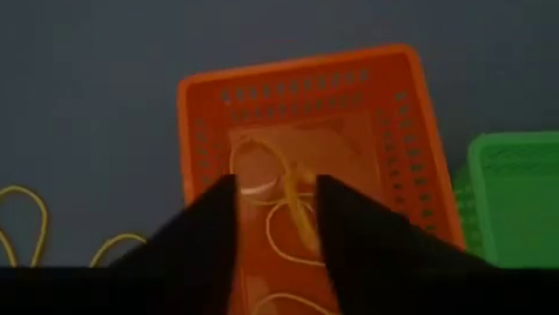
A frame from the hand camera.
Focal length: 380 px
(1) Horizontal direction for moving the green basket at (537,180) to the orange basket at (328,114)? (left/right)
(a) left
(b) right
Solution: a
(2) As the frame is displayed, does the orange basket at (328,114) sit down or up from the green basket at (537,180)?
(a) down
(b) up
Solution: b
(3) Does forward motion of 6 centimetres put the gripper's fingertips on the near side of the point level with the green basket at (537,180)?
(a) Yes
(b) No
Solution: a
